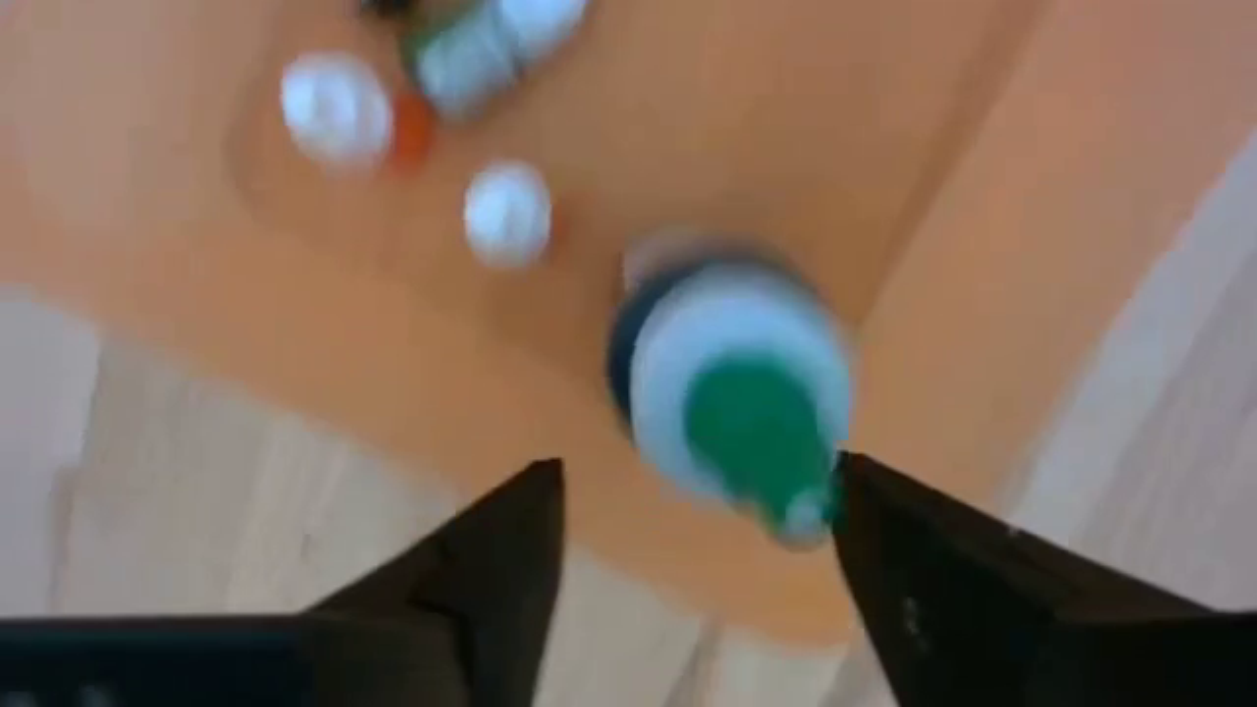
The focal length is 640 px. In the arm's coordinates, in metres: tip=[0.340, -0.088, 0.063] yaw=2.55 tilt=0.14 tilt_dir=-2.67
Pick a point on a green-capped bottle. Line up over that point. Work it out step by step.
Green-capped bottle: pixel (731, 378)
Going straight down, the gripper lands at: (654, 371)
Error right in the picture ~ 0.000 m
Error up in the picture ~ 0.024 m
Picture right, in the arm's axes = (cos(yaw), sin(yaw)) = (cos(2.55), sin(2.55)) = (-0.830, 0.558)
Picture up, in the arm's axes = (-sin(yaw), cos(yaw)) = (-0.558, -0.830)
Move = error right * picture right + error up * picture up = 0.000 * (-0.830, 0.558) + 0.024 * (-0.558, -0.830) = (-0.013, -0.020) m
Goal = tip + move = (0.340, -0.088) + (-0.013, -0.020) = (0.327, -0.108) m
Length of the move = sqrt((-0.013)**2 + (-0.020)**2) = 0.024 m
Lined up already (within 0.02 m)? 0.024 >= 0.02, so no
